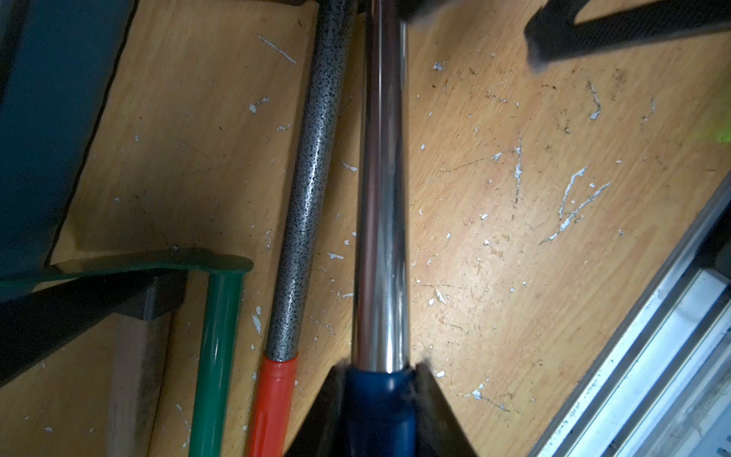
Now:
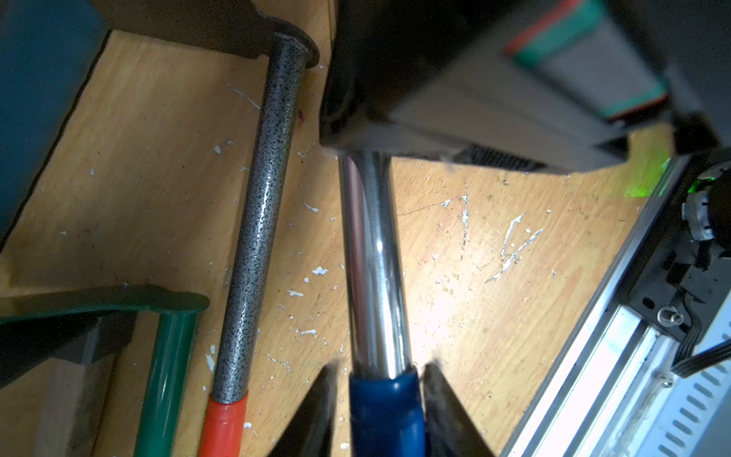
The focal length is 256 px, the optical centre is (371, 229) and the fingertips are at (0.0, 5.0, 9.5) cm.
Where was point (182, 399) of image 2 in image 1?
[233, 356]
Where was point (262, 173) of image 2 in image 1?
[314, 129]
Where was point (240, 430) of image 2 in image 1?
[292, 386]
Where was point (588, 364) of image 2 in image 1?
[656, 334]
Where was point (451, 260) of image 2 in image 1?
[501, 220]
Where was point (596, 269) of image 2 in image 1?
[674, 228]
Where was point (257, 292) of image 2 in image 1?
[308, 255]
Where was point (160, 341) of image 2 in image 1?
[211, 301]
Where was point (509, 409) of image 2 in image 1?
[562, 378]
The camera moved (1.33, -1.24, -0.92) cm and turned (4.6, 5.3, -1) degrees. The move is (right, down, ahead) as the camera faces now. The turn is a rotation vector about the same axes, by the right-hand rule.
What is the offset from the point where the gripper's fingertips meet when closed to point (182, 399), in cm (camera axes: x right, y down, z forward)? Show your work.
Same point in image 1: (233, 356)
Lens distortion: small, but non-square pixels can throw off triangulation
Estimated depth ≈ 18.1 cm
Right of the camera ≈ -13.4 cm
Down from the camera ≈ 11.2 cm
From the fingertips = (right, down, depth) - fingertips = (-13.4, 11.2, 18.1) - (0.0, 5.0, 9.5) = (-13.4, 6.2, 8.6) cm
Between the fingers? no
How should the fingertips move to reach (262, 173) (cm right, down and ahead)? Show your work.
Same point in image 1: (314, 129)
Lens distortion: small, but non-square pixels can throw off triangulation
Estimated depth ≈ 16.6 cm
Right of the camera ≈ -7.0 cm
Down from the camera ≈ -3.4 cm
From the fingertips = (right, down, depth) - fingertips = (-7.0, -3.4, 16.6) - (0.0, 5.0, 9.5) = (-7.0, -8.4, 7.1) cm
Between the fingers? no
